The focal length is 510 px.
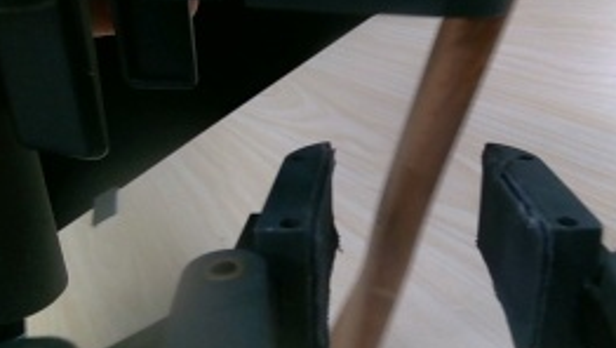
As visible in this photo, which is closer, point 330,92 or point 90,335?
point 90,335

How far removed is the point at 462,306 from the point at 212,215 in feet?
0.641

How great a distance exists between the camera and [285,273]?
76 millimetres

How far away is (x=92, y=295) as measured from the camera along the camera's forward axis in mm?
347

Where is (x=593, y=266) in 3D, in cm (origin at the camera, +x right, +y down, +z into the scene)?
(4.2, 1.4, 7.1)

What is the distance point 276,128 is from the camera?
417 mm

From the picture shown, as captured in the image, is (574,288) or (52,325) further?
(52,325)

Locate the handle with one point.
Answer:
[419, 189]

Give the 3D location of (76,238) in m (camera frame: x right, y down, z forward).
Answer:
(-0.178, 0.050, 0.420)

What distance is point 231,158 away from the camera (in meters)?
0.410

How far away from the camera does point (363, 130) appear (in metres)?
0.355

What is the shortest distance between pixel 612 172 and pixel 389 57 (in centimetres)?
23.4

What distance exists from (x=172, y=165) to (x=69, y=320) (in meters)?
0.152

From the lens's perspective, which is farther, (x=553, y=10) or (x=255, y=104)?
(x=255, y=104)

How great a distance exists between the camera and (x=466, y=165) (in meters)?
0.278

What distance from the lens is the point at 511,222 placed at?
0.082 m

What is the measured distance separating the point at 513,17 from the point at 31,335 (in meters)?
0.406

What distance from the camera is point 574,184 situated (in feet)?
0.764
